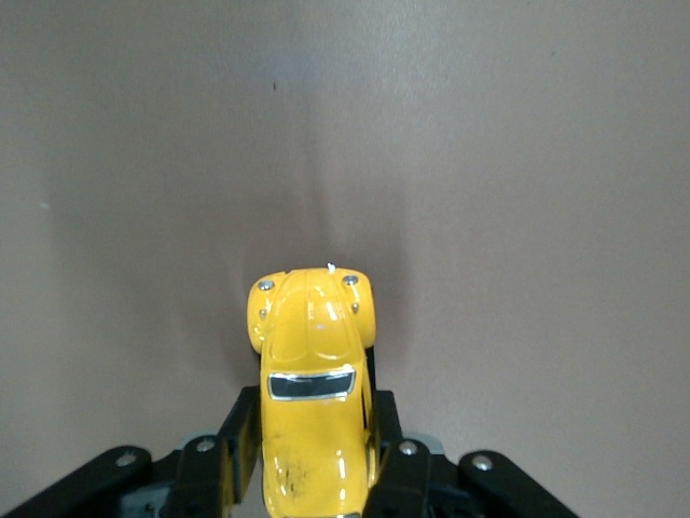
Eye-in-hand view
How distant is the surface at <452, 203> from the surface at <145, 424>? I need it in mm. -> 155 millimeters
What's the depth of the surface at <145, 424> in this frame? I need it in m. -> 0.170 meters
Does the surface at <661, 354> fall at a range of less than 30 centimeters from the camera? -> Yes
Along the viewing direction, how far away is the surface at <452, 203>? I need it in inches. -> 6.7 inches
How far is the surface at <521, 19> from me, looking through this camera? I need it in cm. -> 16.6 centimeters
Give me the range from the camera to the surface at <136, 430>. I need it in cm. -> 17.0 centimeters
